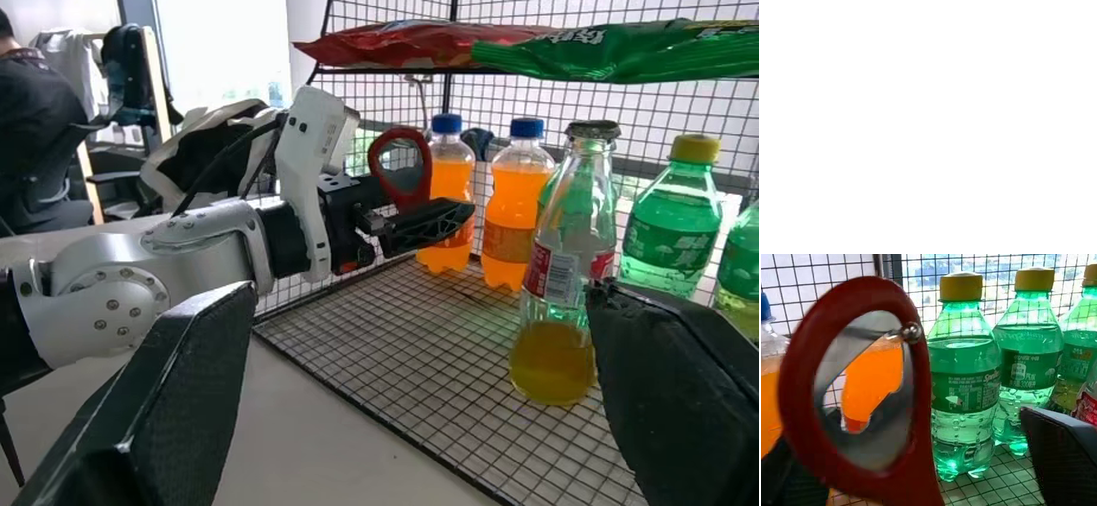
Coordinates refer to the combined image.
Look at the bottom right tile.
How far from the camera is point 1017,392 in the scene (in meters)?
0.247

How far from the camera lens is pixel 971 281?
0.203 m

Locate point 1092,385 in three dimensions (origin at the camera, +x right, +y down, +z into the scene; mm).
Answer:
(83, 3, 150)

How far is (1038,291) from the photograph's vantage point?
23.8 centimetres

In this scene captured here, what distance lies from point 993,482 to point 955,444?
54 mm

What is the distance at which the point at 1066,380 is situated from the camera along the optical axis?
10.57 inches

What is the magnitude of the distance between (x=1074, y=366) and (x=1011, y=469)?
0.108 m

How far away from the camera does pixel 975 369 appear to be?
7.97 inches

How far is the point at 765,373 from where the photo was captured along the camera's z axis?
0.153 metres

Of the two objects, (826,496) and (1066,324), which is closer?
(826,496)

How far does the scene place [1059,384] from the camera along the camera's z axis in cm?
27.4

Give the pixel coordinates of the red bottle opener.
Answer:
[863, 403]

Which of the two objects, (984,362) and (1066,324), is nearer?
(984,362)

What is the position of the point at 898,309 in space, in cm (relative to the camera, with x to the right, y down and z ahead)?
(-0.7, -1.7, 6.9)

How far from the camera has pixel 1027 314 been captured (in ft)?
0.798

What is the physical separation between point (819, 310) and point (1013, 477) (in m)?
0.239

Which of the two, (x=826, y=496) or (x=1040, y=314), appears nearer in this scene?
(x=826, y=496)

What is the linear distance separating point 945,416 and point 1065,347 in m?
0.132
